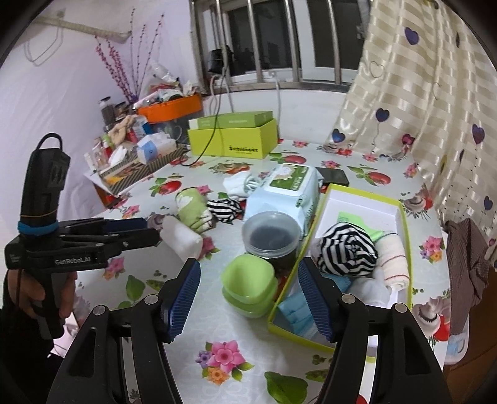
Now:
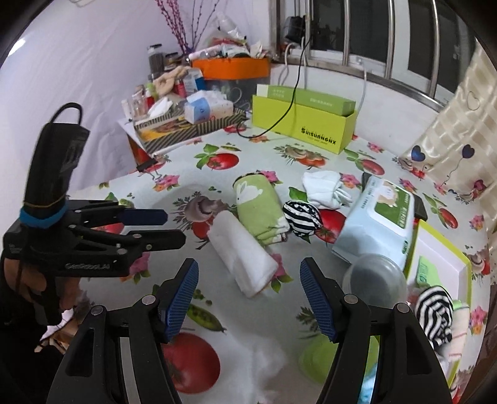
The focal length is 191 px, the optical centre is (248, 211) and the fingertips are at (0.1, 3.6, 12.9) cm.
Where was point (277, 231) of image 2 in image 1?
[204, 220]
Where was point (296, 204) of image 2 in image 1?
[219, 200]
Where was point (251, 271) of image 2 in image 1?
[187, 248]
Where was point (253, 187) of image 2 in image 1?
[187, 197]
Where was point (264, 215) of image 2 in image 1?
[193, 212]
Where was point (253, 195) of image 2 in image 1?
[187, 202]
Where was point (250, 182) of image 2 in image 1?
[185, 194]
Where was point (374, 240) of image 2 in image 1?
[270, 205]
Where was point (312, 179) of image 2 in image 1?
[229, 180]
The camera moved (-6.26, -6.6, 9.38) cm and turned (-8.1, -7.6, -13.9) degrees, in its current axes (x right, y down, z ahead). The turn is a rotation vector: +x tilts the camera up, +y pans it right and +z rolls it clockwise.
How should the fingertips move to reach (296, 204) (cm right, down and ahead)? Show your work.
Same point in image 1: (219, 200)
Lens distortion: small
Corrected for the turn = (219, 200) rotated by (8.1, 7.6, 13.9) degrees = (251, 169)
Parallax in x = 251 − 296 = -45 px
Pixels from centre = 251 − 248 = 3 px
Depth = (focal length × move right − pixels from centre × move ahead) / parallax = (191 × (-6.26) − 3 × 9.38) / (-45) = (-1195.66 − 28.14) / (-45) = -1223.8 / (-45) = 27.2 cm
Right of the camera ≈ 7.0 cm
Down from the camera ≈ -1.1 cm
Offset = (right, down, depth) − fingertips = (7.0, -1.1, 27.2) − (0.1, 3.6, 12.9) = (6.9, -4.7, 14.3) cm
Would the fingertips close on that exact spot? no
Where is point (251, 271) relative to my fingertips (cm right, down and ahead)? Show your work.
Same point in image 1: (187, 248)
Lens distortion: small
Corrected for the turn = (187, 248) rotated by (8.1, 7.6, 13.9) degrees = (211, 208)
Parallax in y = 208 − 271 = -63 px
Pixels from centre = 208 − 211 = -3 px
Depth = (focal length × move down − pixels from centre × move ahead) / parallax = (191 × (-6.6) − (-3) × 9.38) / (-63) = (-1260.6 − (-28.14)) / (-63) = -1232.46 / (-63) = 19.6 cm
Right of the camera ≈ 0.3 cm
Down from the camera ≈ 6.3 cm
Offset = (right, down, depth) − fingertips = (0.3, 6.3, 19.6) − (0.1, 3.6, 12.9) = (0.2, 2.7, 6.7) cm
Would the fingertips close on that exact spot? no
